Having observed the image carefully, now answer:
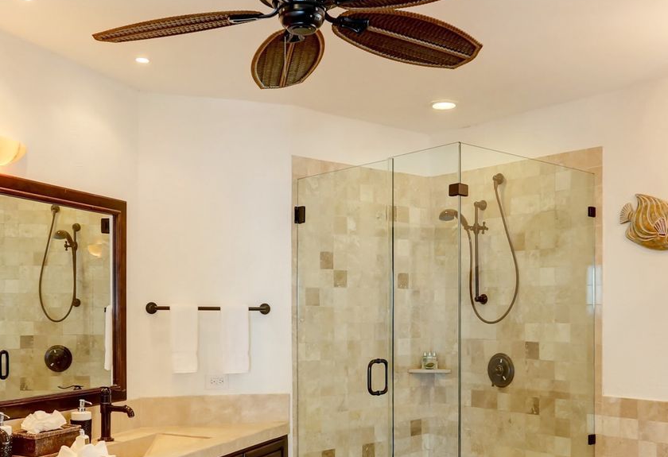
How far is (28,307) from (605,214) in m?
2.82

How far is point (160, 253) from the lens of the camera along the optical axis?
356 cm

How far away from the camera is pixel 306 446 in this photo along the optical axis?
3589mm

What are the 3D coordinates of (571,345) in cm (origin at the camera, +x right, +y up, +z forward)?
(125, -62, 334)

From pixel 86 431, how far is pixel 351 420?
4.53 ft

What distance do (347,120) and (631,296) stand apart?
1.91 m

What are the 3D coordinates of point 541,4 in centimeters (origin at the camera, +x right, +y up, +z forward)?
(78, 81, 254)

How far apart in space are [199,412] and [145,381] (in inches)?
12.7

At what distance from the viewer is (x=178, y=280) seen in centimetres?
356

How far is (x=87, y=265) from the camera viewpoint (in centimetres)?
328

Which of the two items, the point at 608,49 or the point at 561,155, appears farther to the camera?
the point at 561,155

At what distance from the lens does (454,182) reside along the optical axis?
3.42m

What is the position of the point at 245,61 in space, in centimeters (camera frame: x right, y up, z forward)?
(-39, 73, 318)

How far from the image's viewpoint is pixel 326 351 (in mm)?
3679

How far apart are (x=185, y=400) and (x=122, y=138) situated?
137 cm

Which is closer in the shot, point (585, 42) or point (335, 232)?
point (585, 42)

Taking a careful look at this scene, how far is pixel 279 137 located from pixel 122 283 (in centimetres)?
116

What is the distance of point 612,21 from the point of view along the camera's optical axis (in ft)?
8.72

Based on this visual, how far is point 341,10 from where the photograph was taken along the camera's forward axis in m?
2.11

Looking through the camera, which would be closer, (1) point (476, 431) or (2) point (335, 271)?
(1) point (476, 431)

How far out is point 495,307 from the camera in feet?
10.8
